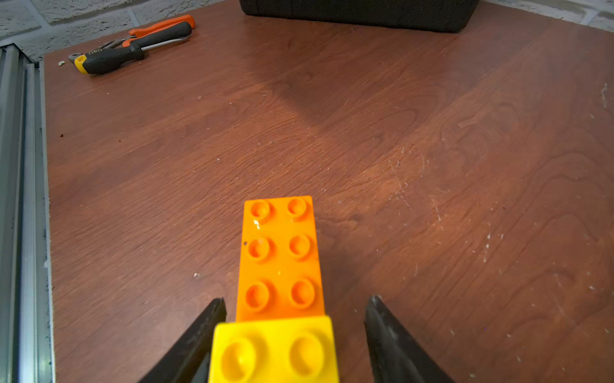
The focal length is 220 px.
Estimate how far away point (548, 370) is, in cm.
10.9
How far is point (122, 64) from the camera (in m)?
0.307
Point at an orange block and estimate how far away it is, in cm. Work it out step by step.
Pixel: (280, 280)
Edges: (240, 261), (318, 255)
Size in the image = √((318 - 240)² + (261 - 255)²) = 78 px
Real size ≈ 2.9 cm
Depth = focal length × real size / size in the image = 220 × 2.9 / 78 = 8.2 cm
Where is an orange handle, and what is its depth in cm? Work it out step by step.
Pixel: (137, 32)
Edges: (128, 32), (194, 20)
Size in the image = √((194 - 128)² + (32 - 20)²) = 67 px
Real size ≈ 10.4 cm
Depth = focal length × real size / size in the image = 220 × 10.4 / 67 = 34.1 cm
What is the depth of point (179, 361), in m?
0.063
